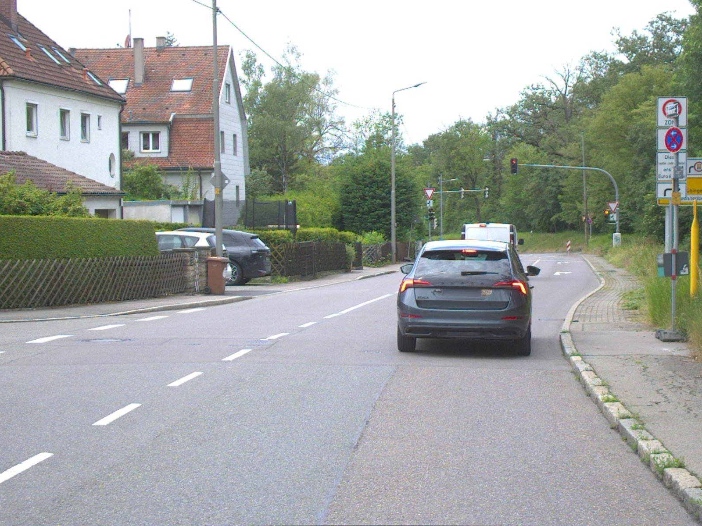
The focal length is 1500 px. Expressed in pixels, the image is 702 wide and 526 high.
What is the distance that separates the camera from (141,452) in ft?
34.9

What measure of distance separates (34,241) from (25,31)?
30.4 meters

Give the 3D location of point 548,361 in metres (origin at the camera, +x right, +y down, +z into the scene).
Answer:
(2.43, 1.21, 18.46)

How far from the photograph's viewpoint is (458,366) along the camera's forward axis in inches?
691

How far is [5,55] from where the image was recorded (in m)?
52.4

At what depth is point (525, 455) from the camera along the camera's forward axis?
1068cm

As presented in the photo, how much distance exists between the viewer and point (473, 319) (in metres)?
18.1

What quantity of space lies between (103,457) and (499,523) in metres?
3.30

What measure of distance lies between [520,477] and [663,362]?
7.99 meters

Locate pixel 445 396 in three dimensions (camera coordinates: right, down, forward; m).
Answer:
(0.90, 1.27, 14.34)

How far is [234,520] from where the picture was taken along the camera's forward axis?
26.7ft

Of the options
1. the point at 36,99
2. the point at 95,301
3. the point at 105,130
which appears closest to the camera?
the point at 95,301

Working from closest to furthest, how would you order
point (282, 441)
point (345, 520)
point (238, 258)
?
point (345, 520)
point (282, 441)
point (238, 258)

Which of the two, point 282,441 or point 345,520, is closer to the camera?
point 345,520

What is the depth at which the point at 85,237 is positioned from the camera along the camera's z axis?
3078cm

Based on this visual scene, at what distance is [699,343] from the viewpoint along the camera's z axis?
770 inches

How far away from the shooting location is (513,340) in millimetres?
18165

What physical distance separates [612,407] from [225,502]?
18.8 ft

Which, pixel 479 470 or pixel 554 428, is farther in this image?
pixel 554 428

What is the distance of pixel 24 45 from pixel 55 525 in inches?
1953

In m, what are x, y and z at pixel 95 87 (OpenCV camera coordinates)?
(-10.11, -6.92, 59.69)

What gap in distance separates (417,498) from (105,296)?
2246 cm

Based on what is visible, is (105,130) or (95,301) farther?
(105,130)
